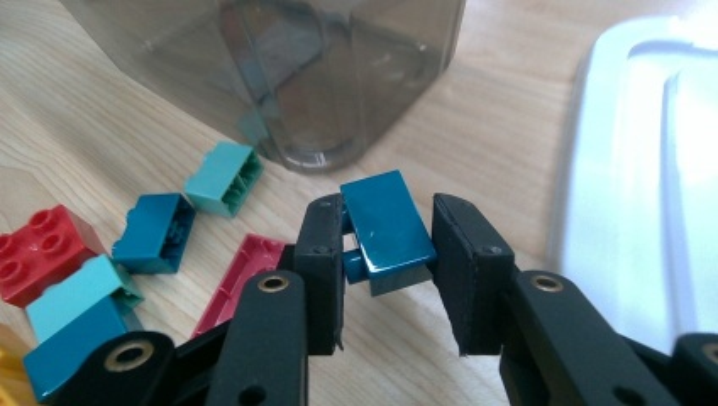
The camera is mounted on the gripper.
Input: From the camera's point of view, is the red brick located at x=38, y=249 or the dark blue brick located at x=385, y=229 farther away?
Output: The red brick, it's more distant.
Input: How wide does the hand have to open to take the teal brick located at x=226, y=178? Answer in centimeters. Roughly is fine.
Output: It measures about 2 cm.
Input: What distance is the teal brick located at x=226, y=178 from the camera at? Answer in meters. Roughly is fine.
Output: Maybe 0.16 m.
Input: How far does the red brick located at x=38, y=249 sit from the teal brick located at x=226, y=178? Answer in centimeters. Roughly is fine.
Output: My estimate is 8 cm.
